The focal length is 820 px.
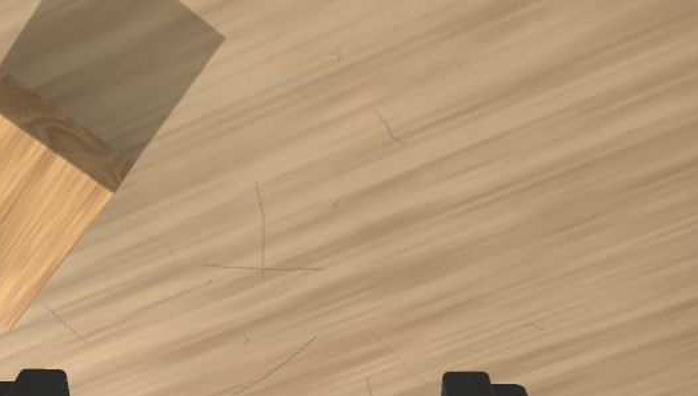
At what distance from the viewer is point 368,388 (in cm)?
29.9

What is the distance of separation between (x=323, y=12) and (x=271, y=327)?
0.111m

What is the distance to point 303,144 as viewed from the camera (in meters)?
0.263

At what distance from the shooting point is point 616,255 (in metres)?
0.279

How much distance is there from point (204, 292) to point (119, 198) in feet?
0.144

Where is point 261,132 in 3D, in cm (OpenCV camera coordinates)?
(-2.8, -2.1, 26.2)

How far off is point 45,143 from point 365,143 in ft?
0.316

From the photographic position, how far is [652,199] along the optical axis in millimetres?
272

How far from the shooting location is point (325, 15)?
0.248 metres

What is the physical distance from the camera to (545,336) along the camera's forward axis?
0.956ft

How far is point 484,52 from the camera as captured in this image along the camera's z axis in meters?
0.253

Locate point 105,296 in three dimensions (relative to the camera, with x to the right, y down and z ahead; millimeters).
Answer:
(-85, 34, 284)

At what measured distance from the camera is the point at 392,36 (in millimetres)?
251

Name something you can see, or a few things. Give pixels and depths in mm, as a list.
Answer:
- block (5,200): 241 mm
